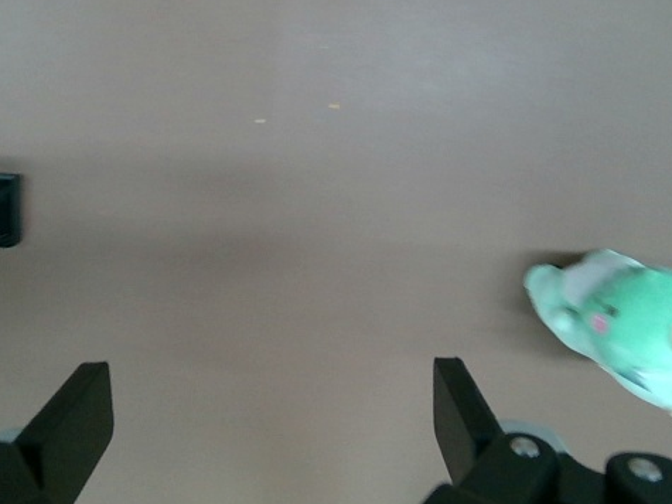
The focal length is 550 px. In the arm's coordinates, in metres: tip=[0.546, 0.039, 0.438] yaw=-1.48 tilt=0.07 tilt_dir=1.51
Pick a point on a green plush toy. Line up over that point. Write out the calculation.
Green plush toy: pixel (647, 323)
Where the gripper would land: (321, 182)
Error right in the image ≈ 0.261 m
Error up in the image ≈ -0.092 m
Image right, in the arm's axes = (cos(yaw), sin(yaw)) = (cos(-1.48), sin(-1.48)) = (0.091, -0.996)
Image up, in the arm's axes = (-sin(yaw), cos(yaw)) = (0.996, 0.091)
Move = error right × image right + error up × image up = 0.261 × (0.091, -0.996) + (-0.092) × (0.996, 0.091) = (-0.068, -0.268) m
Goal = tip + move = (0.546, 0.039) + (-0.068, -0.268) = (0.478, -0.229) m
Length of the move = √((-0.068)² + (-0.268)²) = 0.276 m
Lined up to begin with (within 0.02 m)? 0.276 ≥ 0.02, so no
